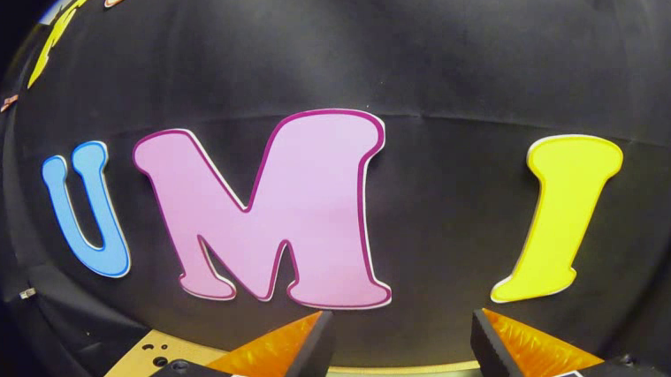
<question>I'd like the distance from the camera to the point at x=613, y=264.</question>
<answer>The camera is 28.6cm from the point at x=613, y=264.</answer>
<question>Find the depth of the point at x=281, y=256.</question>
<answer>I'd estimate 35.4cm.</answer>
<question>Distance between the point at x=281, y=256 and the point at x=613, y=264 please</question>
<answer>That's roughly 52.9cm.</answer>
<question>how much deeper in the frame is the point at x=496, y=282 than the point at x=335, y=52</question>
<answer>Around 6.5cm deeper.</answer>
